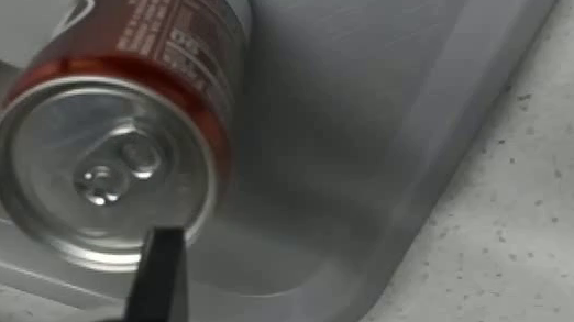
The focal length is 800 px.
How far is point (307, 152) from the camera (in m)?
0.30
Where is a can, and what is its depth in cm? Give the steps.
Pixel: (156, 41)
Edges: (45, 44), (229, 164)
Span in pixels = sqrt((229 - 45)^2 + (164 - 44)^2) = 220 px
Actual span: about 5.2 cm
Distance from the camera = focal length * actual span / span in pixels = 800 * 5.2 / 220 = 18.9 cm
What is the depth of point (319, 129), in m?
0.30
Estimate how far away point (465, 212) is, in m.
0.31
